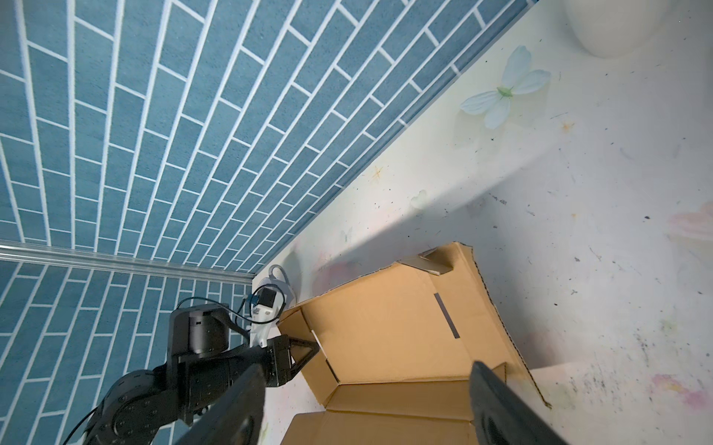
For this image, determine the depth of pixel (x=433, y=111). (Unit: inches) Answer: roughly 18.4 inches
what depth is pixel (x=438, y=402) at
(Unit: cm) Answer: roughly 28.3 centimeters
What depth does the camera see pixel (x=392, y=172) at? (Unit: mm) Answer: roughly 510 millimeters
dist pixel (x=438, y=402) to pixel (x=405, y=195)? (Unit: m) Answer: roughly 0.306 meters
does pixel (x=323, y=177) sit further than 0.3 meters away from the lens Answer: yes
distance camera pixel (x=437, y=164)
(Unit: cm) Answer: roughly 43.2 centimeters
